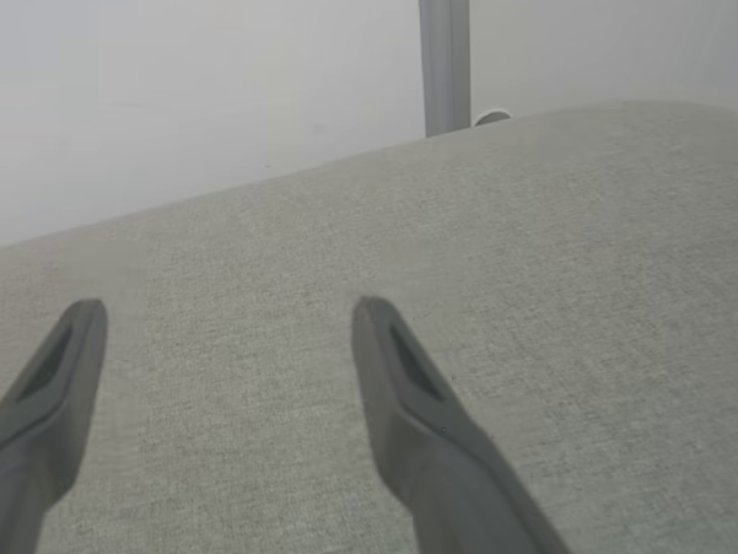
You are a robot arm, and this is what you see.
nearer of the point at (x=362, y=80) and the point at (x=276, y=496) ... the point at (x=276, y=496)
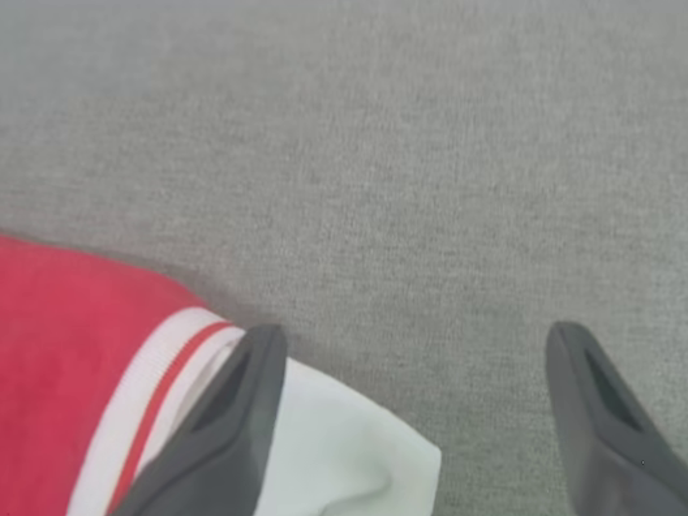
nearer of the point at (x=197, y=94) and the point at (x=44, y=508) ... the point at (x=44, y=508)
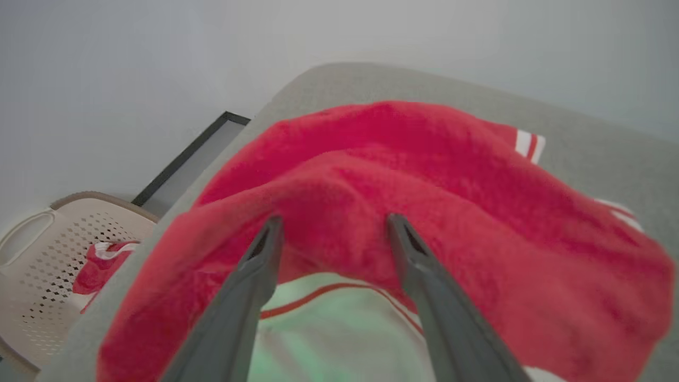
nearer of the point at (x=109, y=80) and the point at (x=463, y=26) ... the point at (x=463, y=26)
